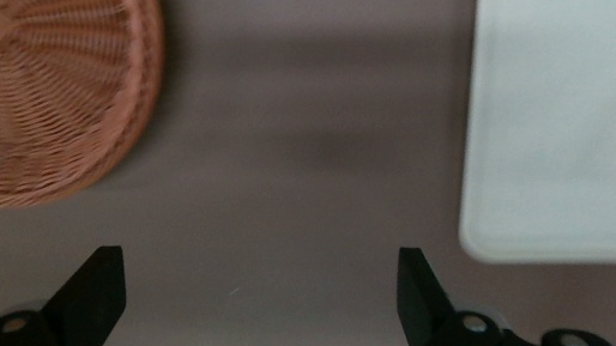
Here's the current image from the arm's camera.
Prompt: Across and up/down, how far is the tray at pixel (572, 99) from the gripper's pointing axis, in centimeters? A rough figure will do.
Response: Go 23cm to the right and 2cm up.

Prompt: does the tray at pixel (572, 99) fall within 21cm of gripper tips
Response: no

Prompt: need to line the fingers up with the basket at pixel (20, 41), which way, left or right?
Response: Hmm, left.

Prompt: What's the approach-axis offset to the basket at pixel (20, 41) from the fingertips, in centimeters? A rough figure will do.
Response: Approximately 23cm.

